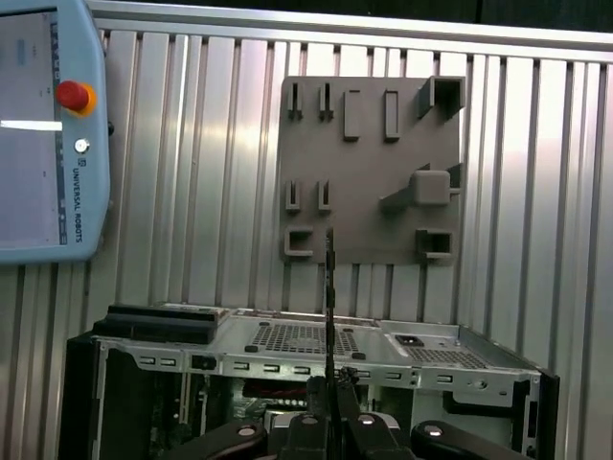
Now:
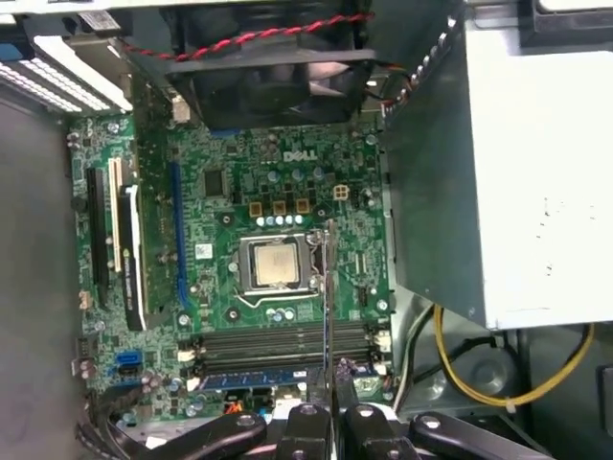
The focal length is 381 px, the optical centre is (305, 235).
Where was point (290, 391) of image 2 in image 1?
out of view
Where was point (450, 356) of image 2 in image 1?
out of view
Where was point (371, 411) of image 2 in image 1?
on the gripper
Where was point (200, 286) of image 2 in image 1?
hidden
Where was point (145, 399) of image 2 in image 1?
out of view
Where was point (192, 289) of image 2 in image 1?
hidden
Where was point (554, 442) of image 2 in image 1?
out of view
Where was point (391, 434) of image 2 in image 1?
on the gripper
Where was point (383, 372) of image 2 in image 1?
out of view
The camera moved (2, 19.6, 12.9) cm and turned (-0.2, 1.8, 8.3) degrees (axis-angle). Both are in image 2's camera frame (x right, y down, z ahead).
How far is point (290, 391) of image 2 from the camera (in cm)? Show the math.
Same point in image 1: out of view, so can't triangulate
Depth by eye: about 29.0 cm
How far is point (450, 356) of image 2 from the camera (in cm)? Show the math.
Same point in image 1: out of view, so can't triangulate
Depth by eye: about 31.4 cm
